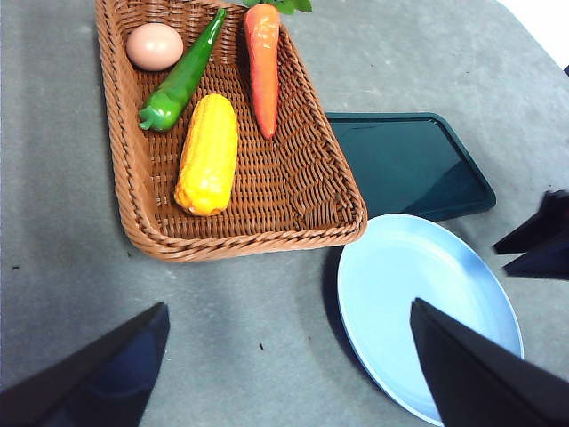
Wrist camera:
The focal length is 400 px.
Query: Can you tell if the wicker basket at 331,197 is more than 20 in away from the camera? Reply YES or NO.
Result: NO
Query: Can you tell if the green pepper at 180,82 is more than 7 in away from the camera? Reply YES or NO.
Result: YES
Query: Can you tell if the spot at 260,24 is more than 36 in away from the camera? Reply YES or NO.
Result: NO
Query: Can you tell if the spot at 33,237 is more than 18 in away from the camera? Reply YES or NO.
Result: NO
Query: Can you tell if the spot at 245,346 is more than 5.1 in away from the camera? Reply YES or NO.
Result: YES
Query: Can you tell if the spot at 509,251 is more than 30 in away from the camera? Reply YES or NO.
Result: NO
